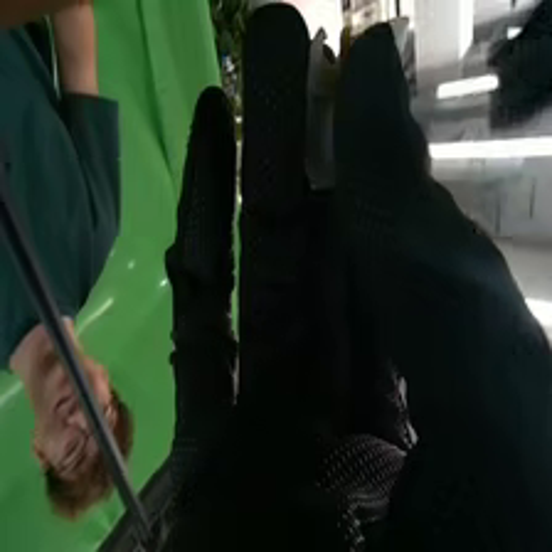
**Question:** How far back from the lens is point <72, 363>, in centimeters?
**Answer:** Approx. 28.8 cm

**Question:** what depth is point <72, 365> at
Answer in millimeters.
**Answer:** Approx. 288 mm

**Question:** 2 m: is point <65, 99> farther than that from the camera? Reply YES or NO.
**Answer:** NO

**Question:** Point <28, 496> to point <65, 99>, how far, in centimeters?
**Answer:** Approx. 82.9 cm

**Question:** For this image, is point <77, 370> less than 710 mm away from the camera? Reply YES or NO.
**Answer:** YES

